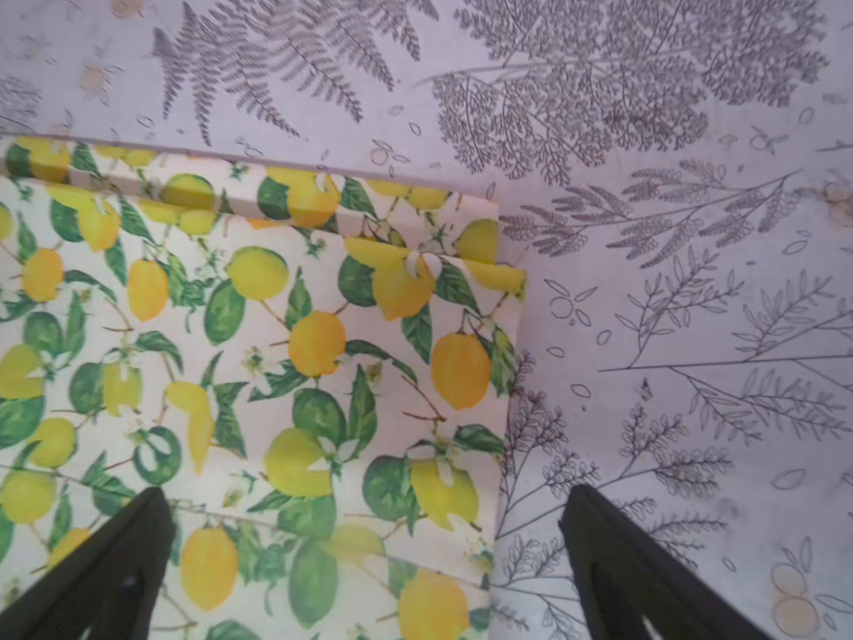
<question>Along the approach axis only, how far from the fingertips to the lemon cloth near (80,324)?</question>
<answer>8.9 centimeters.</answer>
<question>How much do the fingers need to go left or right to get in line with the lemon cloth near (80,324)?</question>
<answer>12.7 centimeters to the left.</answer>
